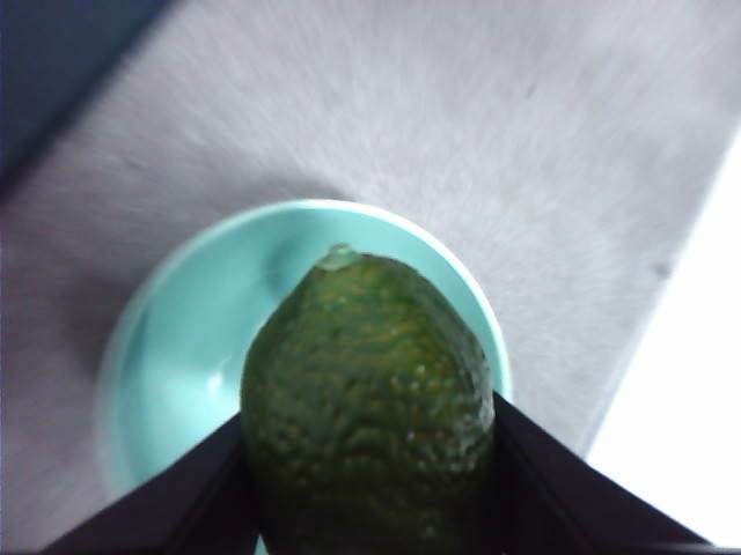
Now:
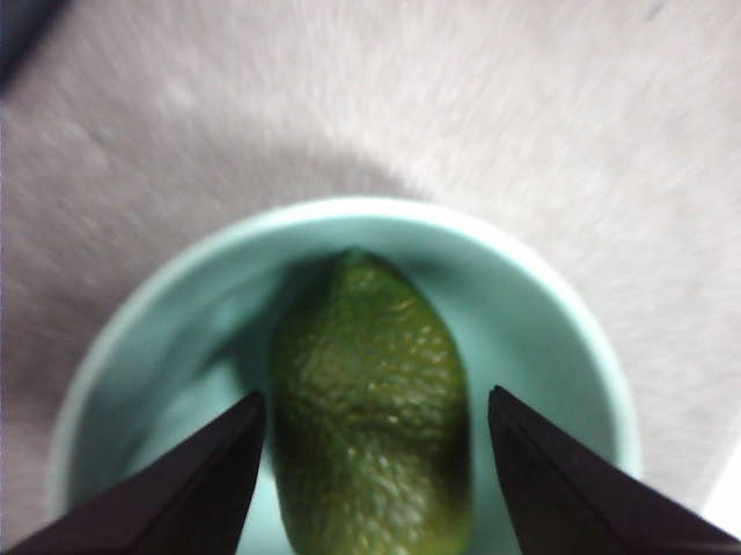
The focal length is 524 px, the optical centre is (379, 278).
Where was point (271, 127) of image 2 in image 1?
[259, 161]
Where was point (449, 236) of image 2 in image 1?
[382, 220]
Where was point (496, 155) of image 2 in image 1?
[421, 185]
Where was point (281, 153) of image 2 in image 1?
[266, 179]
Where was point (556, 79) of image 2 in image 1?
[462, 134]
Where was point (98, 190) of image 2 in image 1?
[130, 202]
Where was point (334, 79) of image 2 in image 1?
[304, 129]
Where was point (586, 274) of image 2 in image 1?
[489, 271]
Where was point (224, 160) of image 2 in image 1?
[223, 183]
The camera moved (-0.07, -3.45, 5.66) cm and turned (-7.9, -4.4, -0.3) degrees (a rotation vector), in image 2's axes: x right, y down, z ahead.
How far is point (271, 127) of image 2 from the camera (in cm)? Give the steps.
Same point in image 1: (259, 161)
Lens distortion: small
Without the rotation = (259, 161) rotated by (7.9, 4.4, 0.3) degrees = (298, 84)
Shift in y = 84 - 127 = -43 px
Pixels from centre = 84 - 278 = -194 px
Depth = (focal length · move down - pixels from centre · move ahead) / shift = (524 · (-3.45) - (-194) · 5.66) / (-43) = (-1807.8 - (-1098.04)) / (-43) = -709.76 / (-43) = 16.5 cm
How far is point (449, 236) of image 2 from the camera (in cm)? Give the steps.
Same point in image 1: (382, 220)
Lens distortion: small
Without the rotation = (382, 220) rotated by (7.9, 4.4, 0.3) degrees = (423, 145)
Shift in y = 145 - 236 = -91 px
Pixels from centre = 145 - 278 = -133 px
Depth = (focal length · move down - pixels from centre · move ahead) / shift = (524 · (-3.45) - (-133) · 5.66) / (-91) = (-1807.8 - (-752.78)) / (-91) = -1055.02 / (-91) = 11.6 cm
